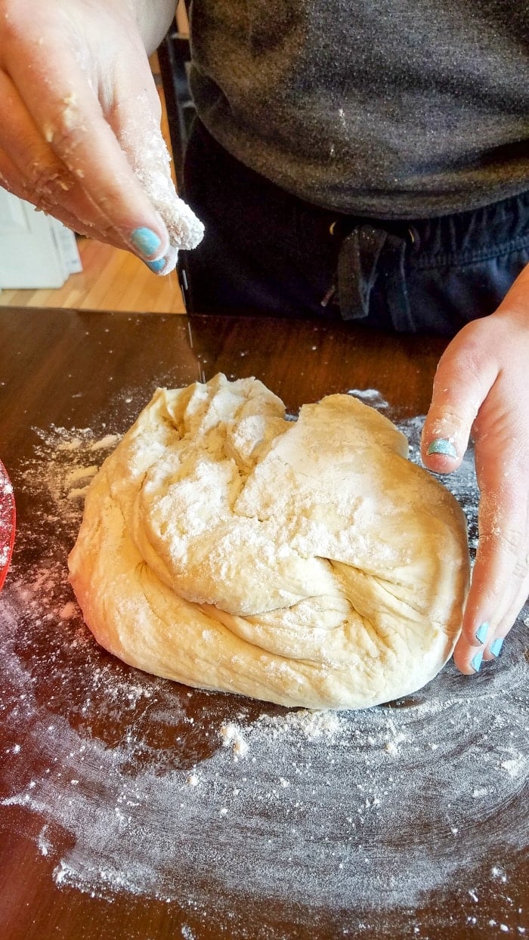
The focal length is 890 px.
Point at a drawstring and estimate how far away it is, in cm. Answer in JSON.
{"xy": [366, 270], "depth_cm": 61.5}
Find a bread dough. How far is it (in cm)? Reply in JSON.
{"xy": [271, 550], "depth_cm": 46.4}
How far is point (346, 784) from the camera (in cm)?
44.5
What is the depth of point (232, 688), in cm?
47.1
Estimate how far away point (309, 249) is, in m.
0.632
